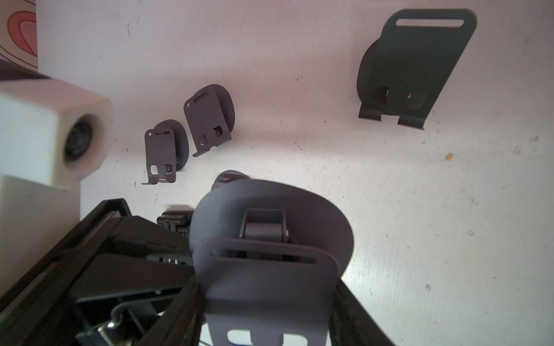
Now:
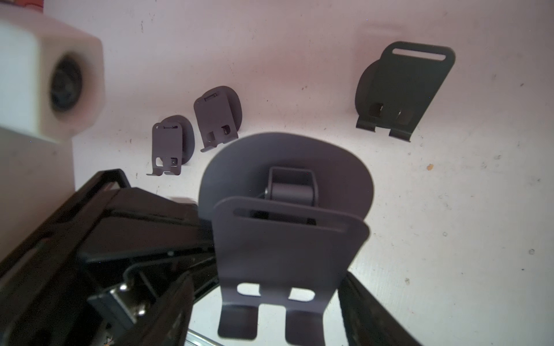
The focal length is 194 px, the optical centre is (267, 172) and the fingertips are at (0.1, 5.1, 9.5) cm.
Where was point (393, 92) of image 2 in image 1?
[399, 72]
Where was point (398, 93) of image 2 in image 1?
[406, 73]
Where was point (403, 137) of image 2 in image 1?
[414, 125]
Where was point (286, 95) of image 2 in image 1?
[279, 88]
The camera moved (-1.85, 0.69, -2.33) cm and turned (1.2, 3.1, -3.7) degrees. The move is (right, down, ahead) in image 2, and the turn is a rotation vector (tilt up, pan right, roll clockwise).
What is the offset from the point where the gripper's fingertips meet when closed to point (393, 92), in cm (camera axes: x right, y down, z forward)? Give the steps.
Same point in image 1: (399, 72)
Lens distortion: small
Without the rotation = (399, 72) rotated by (-1.2, -3.1, 3.7) degrees = (389, 88)
Shift in x = 389 - 393 = -4 px, too small to triangulate
Estimated depth ~ 20.4 cm
Right of the camera ~ 13.2 cm
Down from the camera ~ -7.9 cm
Offset = (right, down, depth) - fingertips = (13.2, -7.9, 20.4) - (0.1, 5.1, 9.5) = (13.1, -13.0, 10.9) cm
Between the fingers? no
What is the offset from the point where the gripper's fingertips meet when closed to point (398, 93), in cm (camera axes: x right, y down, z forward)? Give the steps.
Same point in image 1: (406, 73)
Lens distortion: small
Without the rotation = (406, 73) rotated by (-1.2, -3.1, 3.7) degrees = (395, 90)
Shift in x = 395 - 398 = -3 px, too small to triangulate
Estimated depth ~ 20.2 cm
Right of the camera ~ 13.7 cm
Down from the camera ~ -7.7 cm
Offset = (right, down, depth) - fingertips = (13.7, -7.7, 20.2) - (0.1, 5.1, 9.5) = (13.6, -12.8, 10.7) cm
Between the fingers? no
